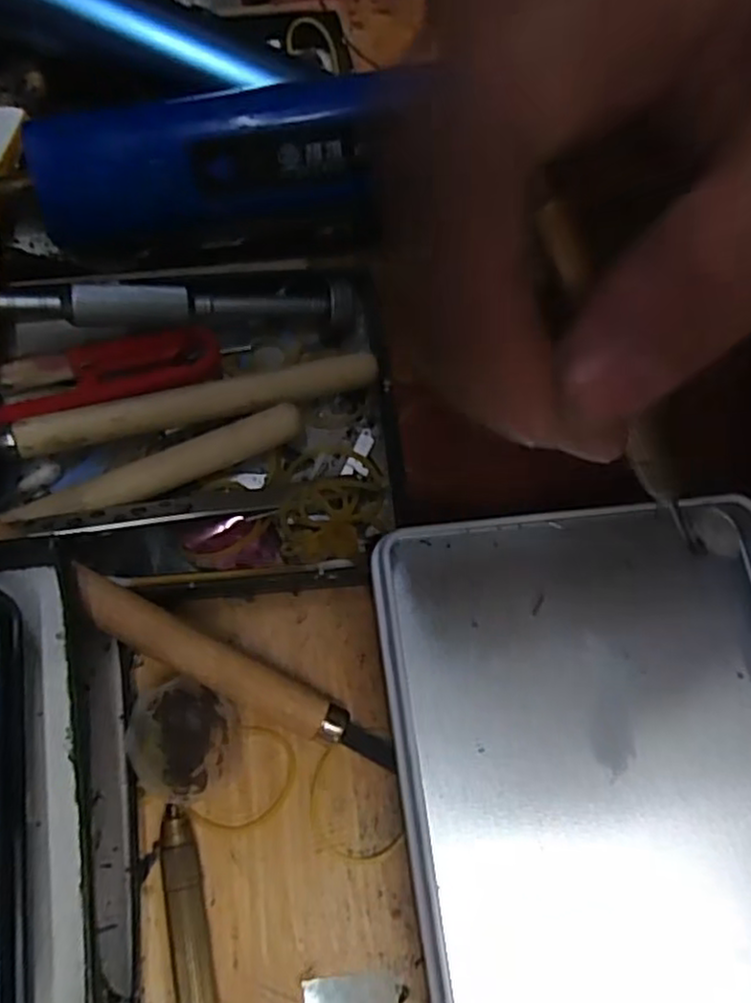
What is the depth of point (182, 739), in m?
0.17
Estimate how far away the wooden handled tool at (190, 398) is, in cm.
20.5
